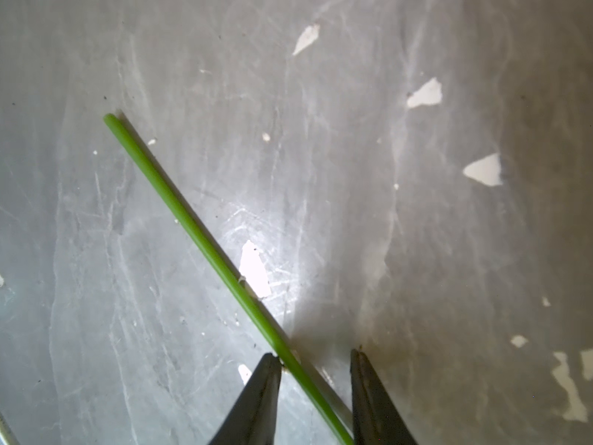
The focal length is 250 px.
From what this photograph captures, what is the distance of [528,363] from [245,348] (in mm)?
100

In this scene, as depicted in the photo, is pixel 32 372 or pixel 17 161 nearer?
pixel 17 161

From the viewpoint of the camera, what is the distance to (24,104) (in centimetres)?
11.8

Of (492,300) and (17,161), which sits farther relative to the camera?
(17,161)

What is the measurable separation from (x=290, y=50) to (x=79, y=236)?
0.396 feet

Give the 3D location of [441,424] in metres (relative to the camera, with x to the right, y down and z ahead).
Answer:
(0.052, 0.068, 0.087)

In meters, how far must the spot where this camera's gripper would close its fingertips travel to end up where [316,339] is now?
0.010

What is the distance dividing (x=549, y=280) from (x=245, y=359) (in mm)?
110

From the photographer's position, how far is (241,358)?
0.347 feet

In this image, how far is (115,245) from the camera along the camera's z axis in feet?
0.381

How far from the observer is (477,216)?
0.247 ft

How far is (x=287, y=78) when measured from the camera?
85 millimetres

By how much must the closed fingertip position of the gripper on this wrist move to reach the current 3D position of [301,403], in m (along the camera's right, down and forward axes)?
(-0.003, 0.017, 0.006)

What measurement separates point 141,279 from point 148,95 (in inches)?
2.84

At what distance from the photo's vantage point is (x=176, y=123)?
0.099m

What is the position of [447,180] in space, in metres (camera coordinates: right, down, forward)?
(0.047, -0.012, 0.076)

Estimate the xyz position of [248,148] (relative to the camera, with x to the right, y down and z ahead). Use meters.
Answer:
(-0.017, -0.025, 0.092)

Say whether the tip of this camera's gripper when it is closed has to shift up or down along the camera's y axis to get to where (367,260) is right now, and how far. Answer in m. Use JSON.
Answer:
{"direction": "up", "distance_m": 0.039}

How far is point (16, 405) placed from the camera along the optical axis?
0.153m

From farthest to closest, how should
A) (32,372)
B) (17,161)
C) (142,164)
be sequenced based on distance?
(32,372) > (17,161) > (142,164)

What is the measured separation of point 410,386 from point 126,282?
0.125 metres

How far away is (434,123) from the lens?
0.246 feet

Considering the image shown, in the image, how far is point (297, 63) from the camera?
0.274 feet

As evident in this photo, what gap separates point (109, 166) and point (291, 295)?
3.65 inches

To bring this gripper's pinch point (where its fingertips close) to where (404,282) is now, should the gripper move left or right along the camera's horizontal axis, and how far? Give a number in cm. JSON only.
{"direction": "right", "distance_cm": 3.2}

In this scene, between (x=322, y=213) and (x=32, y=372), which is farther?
(x=32, y=372)

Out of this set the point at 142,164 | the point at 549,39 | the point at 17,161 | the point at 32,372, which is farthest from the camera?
the point at 32,372
